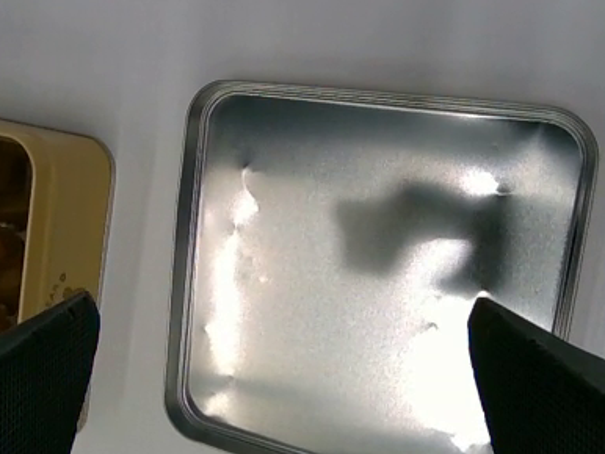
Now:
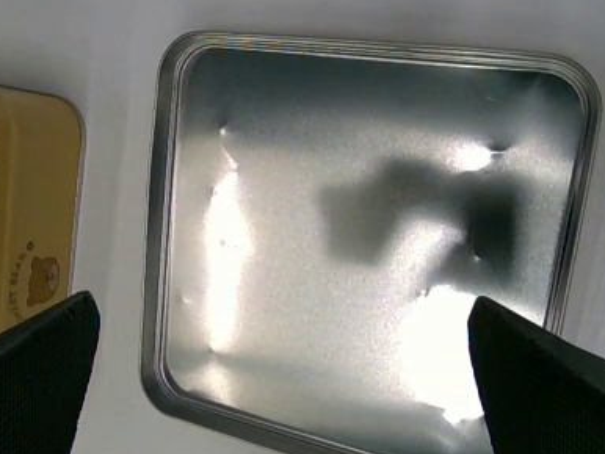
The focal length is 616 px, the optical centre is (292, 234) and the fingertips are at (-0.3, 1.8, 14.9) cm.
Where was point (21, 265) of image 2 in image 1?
[54, 295]
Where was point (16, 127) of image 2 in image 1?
[54, 166]
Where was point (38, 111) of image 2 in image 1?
[73, 151]
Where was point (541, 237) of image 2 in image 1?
[544, 271]
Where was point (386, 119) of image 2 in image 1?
[399, 162]
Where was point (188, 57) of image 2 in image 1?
[214, 103]
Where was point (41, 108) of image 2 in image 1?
[76, 148]
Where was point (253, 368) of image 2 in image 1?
[271, 395]
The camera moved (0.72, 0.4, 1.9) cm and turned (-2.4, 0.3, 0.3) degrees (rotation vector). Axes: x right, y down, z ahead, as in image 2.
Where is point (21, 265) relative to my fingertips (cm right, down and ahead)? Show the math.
Match in image 1: (54, 295)
Lens distortion: small
With the camera's turn undone = (54, 295) rotated by (2.4, -0.3, -0.3) degrees = (51, 270)
Shift in x = 51 - 21 = 30 px
Pixels from centre = 51 - 292 = -241 px
Depth = (focal length * move right - pixels from centre * move ahead) / shift = (616 * 0.72 - (-241) * 1.9) / 30 = (443.52 - (-457.9)) / 30 = 901.42 / 30 = 30.0 cm
Right of the camera = (x - centre x) * depth / focal length = (21 - 292) * 30.0 / 616 = -13.2 cm
Down from the camera = (y - centre y) * depth / focal length = (265 - 234) * 30.0 / 616 = 1.5 cm
Offset = (right, down, depth) - fingertips = (-13.2, 1.5, 30.0) - (-0.3, 1.8, 14.9) = (-12.9, -0.3, 15.1) cm
Between the fingers? no
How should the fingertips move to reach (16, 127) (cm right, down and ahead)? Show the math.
Match in image 1: (54, 166)
Lens distortion: small
With the camera's turn undone = (54, 166) rotated by (2.4, -0.3, -0.3) degrees = (49, 141)
Shift in x = 49 - 16 = 33 px
Pixels from centre = 49 - 292 = -243 px
Depth = (focal length * move right - pixels from centre * move ahead) / shift = (616 * 0.72 - (-243) * 1.9) / 33 = (443.52 - (-461.7)) / 33 = 905.22 / 33 = 27.4 cm
Right of the camera = (x - centre x) * depth / focal length = (16 - 292) * 27.4 / 616 = -12.3 cm
Down from the camera = (y - centre y) * depth / focal length = (127 - 234) * 27.4 / 616 = -4.8 cm
Offset = (right, down, depth) - fingertips = (-12.3, -4.8, 27.4) - (-0.3, 1.8, 14.9) = (-12.0, -6.6, 12.5) cm
Between the fingers? no
